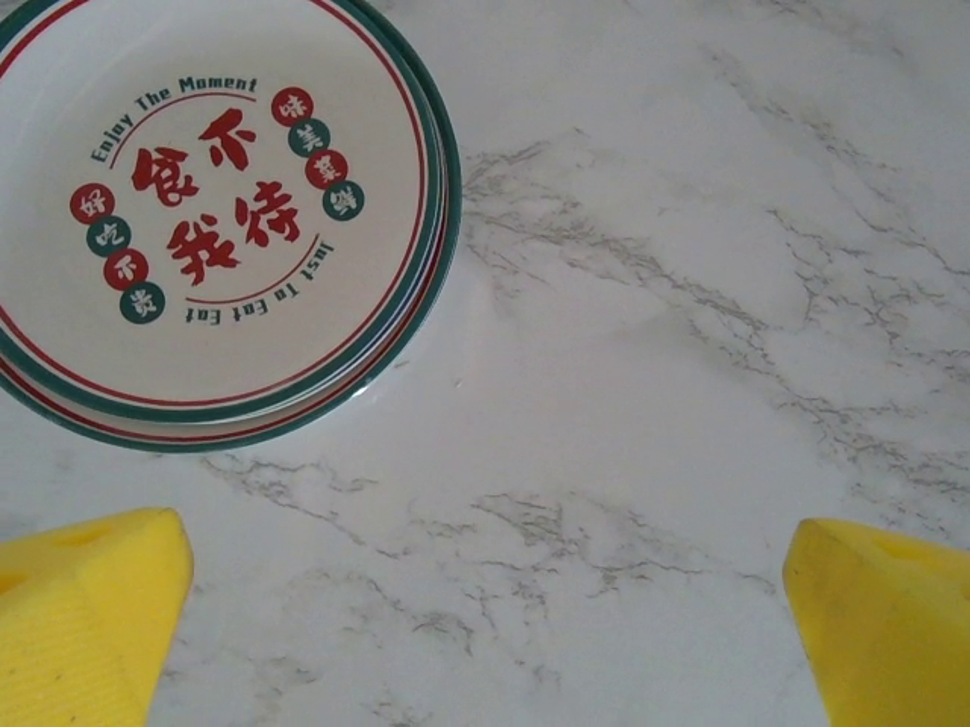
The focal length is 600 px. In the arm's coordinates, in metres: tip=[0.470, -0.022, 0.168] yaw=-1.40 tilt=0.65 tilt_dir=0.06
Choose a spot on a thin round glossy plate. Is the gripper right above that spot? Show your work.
Thin round glossy plate: at (220, 211)
Where the gripper would land: (461, 478)
Error right in the image: about -0.096 m
Error up in the image: about 0.104 m
Image right, in the arm's axes = (cos(yaw), sin(yaw)) = (cos(-1.40), sin(-1.40)) = (0.170, -0.985)
Image up, in the arm's axes = (-sin(yaw), cos(yaw)) = (0.985, 0.170)
Move = error right * image right + error up * image up = -0.096 * (0.170, -0.985) + 0.104 * (0.985, 0.170) = (0.086, 0.112) m
Target = tip + move = (0.470, -0.022) + (0.086, 0.112) = (0.556, 0.090) m
Distance to move = sqrt(0.086^2 + 0.112^2) = 0.141 m
Lined up (within 0.02 m)? 0.141 >= 0.02, so no
